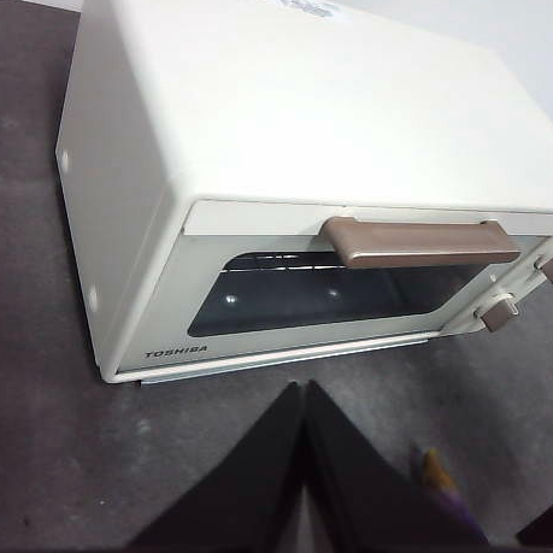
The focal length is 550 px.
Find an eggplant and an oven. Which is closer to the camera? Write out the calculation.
Eggplant: at (440, 487), depth ≈ 41.3 cm
Oven: at (307, 156), depth ≈ 27.5 cm
Comparison: 27.5 < 41.3
Closer: oven
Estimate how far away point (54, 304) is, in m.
0.395
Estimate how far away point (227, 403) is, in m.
0.407
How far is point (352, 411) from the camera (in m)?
0.453
